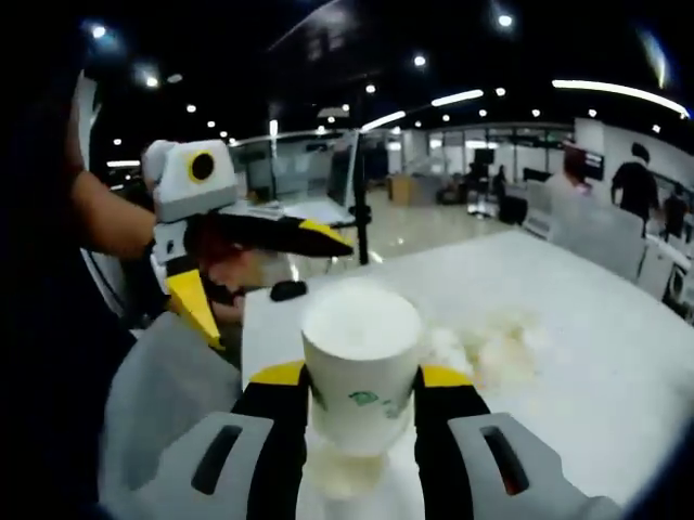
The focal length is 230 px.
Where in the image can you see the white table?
[607,358]

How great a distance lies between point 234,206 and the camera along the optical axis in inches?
7.61

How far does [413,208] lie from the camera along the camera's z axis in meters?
5.266

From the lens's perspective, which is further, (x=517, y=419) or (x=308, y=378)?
(x=517, y=419)

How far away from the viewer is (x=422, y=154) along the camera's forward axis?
17.822ft

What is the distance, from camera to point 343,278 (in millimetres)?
630

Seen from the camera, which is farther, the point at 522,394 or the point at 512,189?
the point at 512,189

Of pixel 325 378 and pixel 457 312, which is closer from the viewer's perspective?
pixel 325 378

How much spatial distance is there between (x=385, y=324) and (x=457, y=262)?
2.181 ft

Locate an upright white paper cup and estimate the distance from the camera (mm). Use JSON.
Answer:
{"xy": [362, 353], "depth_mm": 74}

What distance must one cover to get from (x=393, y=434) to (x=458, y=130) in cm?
632.4

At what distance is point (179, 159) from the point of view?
12.8 cm

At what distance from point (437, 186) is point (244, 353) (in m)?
5.595

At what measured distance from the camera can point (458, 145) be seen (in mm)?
4923

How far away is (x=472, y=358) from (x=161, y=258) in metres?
0.358

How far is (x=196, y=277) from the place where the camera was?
125 millimetres

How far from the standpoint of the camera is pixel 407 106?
14.449ft

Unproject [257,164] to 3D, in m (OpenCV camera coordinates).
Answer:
(-2.631, -2.604, 5.227)

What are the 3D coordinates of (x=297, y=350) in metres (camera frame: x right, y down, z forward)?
(-0.109, 0.159, 0.386)
